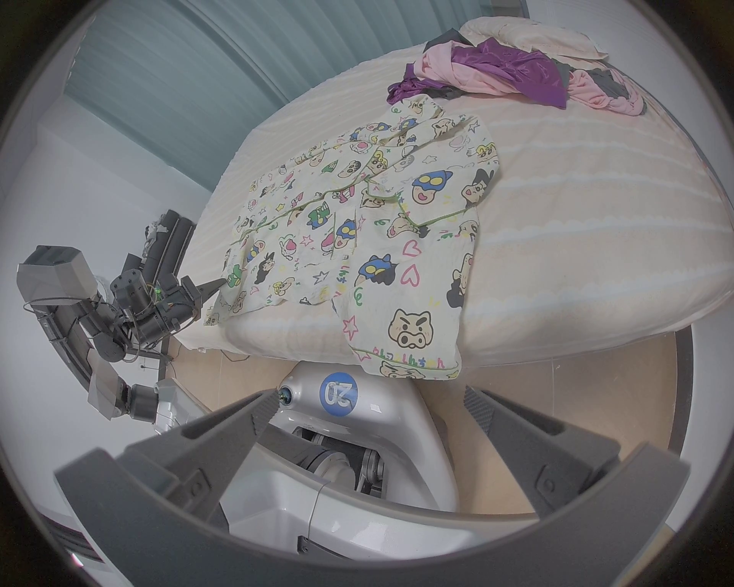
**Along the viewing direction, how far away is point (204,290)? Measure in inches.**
12.8

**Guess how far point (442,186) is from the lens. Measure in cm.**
21.1

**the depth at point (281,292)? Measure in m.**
0.296

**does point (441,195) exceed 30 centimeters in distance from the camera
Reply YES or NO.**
NO

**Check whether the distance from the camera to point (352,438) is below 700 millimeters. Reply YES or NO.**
YES

